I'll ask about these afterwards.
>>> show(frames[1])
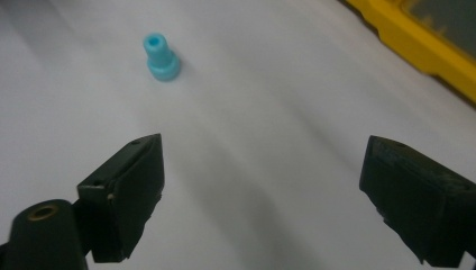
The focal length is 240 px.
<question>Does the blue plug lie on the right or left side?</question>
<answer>left</answer>
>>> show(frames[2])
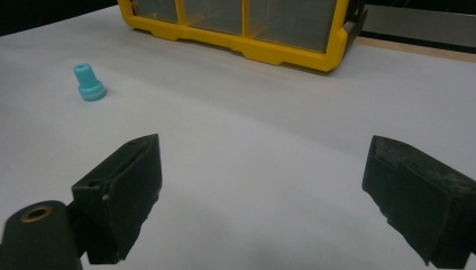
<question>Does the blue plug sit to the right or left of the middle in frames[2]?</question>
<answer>left</answer>
